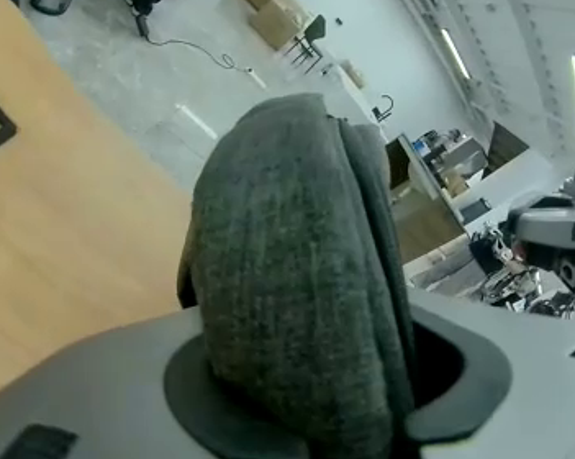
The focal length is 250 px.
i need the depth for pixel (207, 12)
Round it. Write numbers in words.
one hundred sixty-nine centimetres

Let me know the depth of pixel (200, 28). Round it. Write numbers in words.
one hundred forty-nine centimetres

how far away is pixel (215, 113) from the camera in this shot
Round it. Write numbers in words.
one hundred twenty-five centimetres

